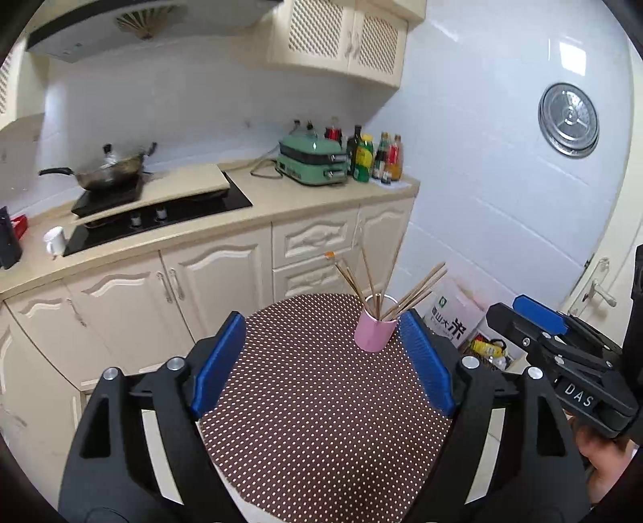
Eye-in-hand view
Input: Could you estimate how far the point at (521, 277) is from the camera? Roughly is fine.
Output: The point at (521, 277) has a depth from the camera of 83 cm.
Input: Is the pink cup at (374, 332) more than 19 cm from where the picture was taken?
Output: yes
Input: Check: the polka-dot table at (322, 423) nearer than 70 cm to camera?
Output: yes
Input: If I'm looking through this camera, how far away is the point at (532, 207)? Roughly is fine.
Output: The point at (532, 207) has a depth from the camera of 73 cm.
